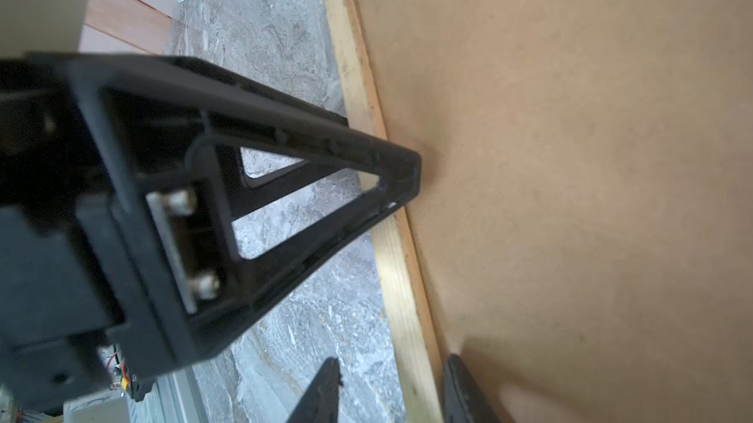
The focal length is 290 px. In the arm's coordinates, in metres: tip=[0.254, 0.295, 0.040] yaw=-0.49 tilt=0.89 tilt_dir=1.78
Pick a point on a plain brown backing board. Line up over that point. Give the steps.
Plain brown backing board: at (602, 96)
Going straight down, the gripper lands at: (412, 360)
Error right in the picture: about 0.066 m
Error up in the picture: about 0.075 m
Picture right, in the arm's axes = (cos(yaw), sin(yaw)) = (cos(-0.49), sin(-0.49)) = (0.882, -0.471)
Picture up, in the arm's axes = (-sin(yaw), cos(yaw)) = (0.471, 0.882)
Move = error right * picture right + error up * picture up = 0.066 * (0.882, -0.471) + 0.075 * (0.471, 0.882) = (0.094, 0.035) m
New position = tip + move = (0.254, 0.295) + (0.094, 0.035) = (0.348, 0.330) m
Length of the move = sqrt(0.094^2 + 0.035^2) = 0.100 m
Lined up before moving (within 0.02 m)? 0.100 >= 0.02, so no
